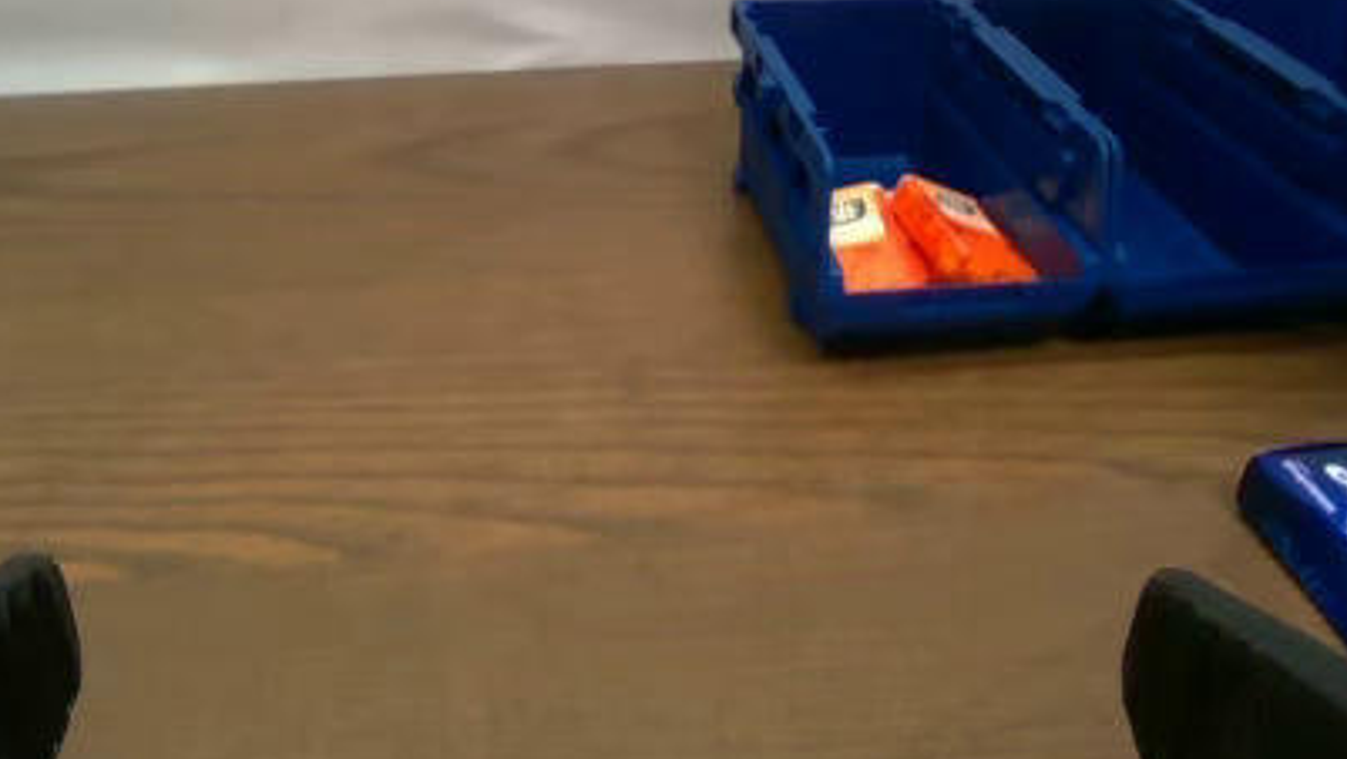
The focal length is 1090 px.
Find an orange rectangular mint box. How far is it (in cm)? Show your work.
Location: (972, 256)
Edges: (903, 180), (992, 281)
Apparent size = √((992 - 903)² + (281 - 180)²) = 135 px
Actual size ≈ 4.8 cm
Distance from the camera = focal length × actual size / apparent size = 1090 × 4.8 / 135 = 38.8 cm
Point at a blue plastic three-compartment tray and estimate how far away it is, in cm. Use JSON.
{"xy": [1254, 146], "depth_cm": 41.9}
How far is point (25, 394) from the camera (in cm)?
38.2
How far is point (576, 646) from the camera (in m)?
0.291
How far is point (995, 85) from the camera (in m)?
0.416
